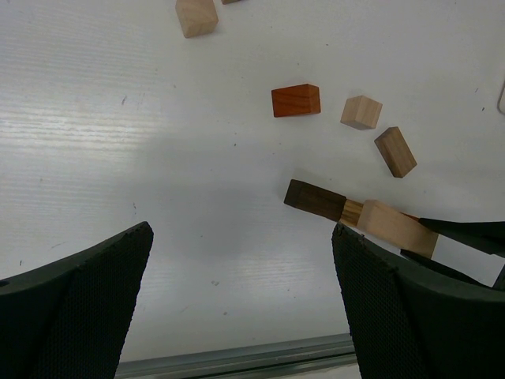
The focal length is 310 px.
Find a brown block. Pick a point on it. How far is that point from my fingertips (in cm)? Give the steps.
Where the fingertips would meet: pixel (239, 227), depth ≈ 14.9 cm
Brown block: pixel (393, 148), depth ≈ 37.9 cm
Ahead = object depth - fingertip depth = 37.9 - 14.9 = 23.0 cm
Right of the fingertips ≈ 17.9 cm
Down from the fingertips ≈ -7.1 cm
Straight-line distance = √(ahead² + right² + down²) = √(23.0² + 17.9² + (-7.1)²) = 30.0 cm
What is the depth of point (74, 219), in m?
0.293
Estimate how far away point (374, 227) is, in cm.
28.1
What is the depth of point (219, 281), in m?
0.348
